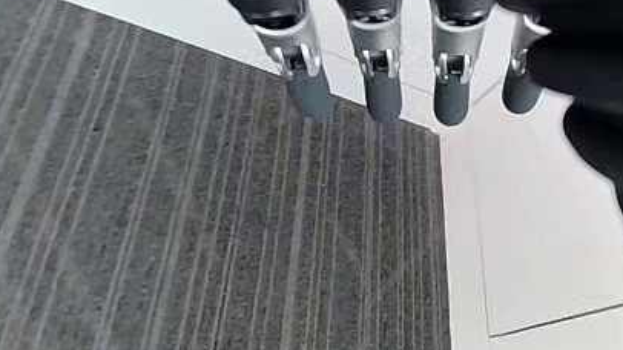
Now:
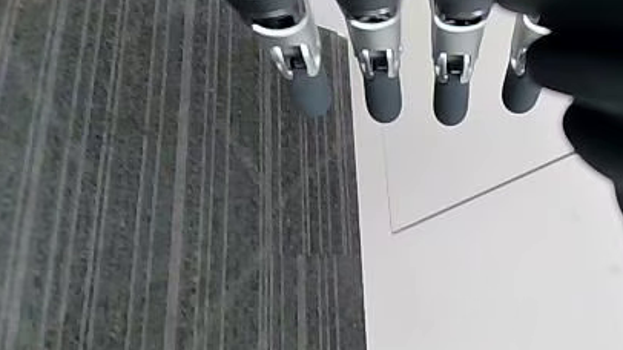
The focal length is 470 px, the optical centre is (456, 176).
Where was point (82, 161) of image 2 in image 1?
[211, 253]
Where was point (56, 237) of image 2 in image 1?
[183, 327]
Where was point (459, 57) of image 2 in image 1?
on the gripper
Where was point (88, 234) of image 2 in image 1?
[211, 324]
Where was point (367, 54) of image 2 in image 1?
on the gripper
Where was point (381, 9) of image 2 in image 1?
on the gripper
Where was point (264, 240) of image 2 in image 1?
[363, 335]
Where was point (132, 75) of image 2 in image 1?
[259, 172]
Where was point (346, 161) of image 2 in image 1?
[437, 255]
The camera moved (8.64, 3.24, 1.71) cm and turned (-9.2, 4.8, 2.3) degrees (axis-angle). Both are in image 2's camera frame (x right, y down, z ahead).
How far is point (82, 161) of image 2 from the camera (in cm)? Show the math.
Same point in image 1: (211, 253)
Lens distortion: small
Without the rotation = (211, 253) rotated by (9.2, -4.8, -2.3) degrees = (165, 190)
Disparity in x = 165 - 82 = 83 px
Pixels from centre = 165 - 456 = -291 px
Depth = (focal length * move right - pixels from centre * move ahead) / disparity = (470 * 8.64 - (-291) * 1.71) / 83 = (4060.8 - (-497.61)) / 83 = 4558.41 / 83 = 54.9 cm
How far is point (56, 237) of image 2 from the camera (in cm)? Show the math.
Same point in image 1: (183, 327)
Lens distortion: small
Without the rotation = (183, 327) rotated by (9.2, -4.8, -2.3) degrees = (145, 264)
Disparity in x = 145 - 56 = 89 px
Pixels from centre = 145 - 456 = -311 px
Depth = (focal length * move right - pixels from centre * move ahead) / disparity = (470 * 8.64 - (-311) * 1.71) / 89 = (4060.8 - (-531.81)) / 89 = 4592.61 / 89 = 51.6 cm
